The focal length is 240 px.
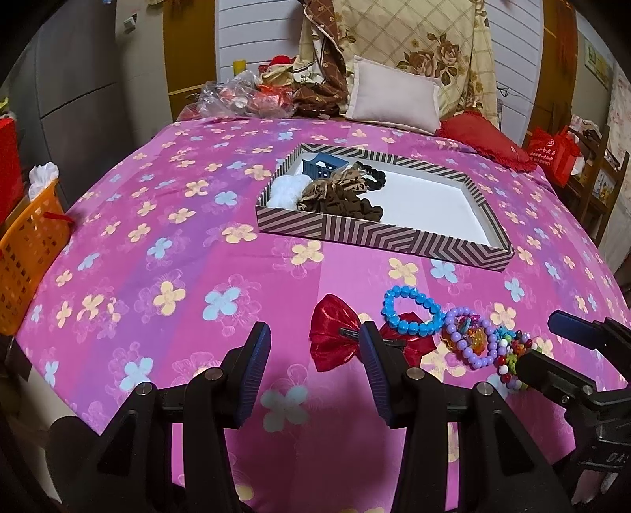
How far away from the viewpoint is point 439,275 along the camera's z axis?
25.3 cm

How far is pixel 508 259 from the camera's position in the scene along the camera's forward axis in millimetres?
240

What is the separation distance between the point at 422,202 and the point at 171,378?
0.402 meters

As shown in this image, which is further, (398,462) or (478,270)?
(478,270)

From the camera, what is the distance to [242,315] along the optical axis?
0.697ft

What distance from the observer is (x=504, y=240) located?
25.9 cm

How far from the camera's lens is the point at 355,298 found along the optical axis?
0.755 feet

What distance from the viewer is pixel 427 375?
75mm

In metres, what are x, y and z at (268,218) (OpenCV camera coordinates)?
(-0.055, -0.053, 0.272)

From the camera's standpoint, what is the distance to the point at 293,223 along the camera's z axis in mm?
271

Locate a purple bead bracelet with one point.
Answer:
(473, 339)

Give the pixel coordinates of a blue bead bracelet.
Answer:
(412, 312)

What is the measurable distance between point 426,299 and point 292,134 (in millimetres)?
527

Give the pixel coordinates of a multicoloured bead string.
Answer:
(509, 355)

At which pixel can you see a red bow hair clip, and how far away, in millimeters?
(335, 339), 184 millimeters

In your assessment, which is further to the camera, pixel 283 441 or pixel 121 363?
pixel 121 363

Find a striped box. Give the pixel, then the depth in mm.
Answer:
(394,233), 252 mm

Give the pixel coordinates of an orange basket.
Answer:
(28, 253)

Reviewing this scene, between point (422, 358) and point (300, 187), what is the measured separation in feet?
0.756

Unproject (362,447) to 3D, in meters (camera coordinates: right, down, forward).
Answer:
(0.033, 0.132, 0.138)

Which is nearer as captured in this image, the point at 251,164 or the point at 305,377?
the point at 305,377

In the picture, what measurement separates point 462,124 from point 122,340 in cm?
113.4

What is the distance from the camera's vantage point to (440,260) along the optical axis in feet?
0.885
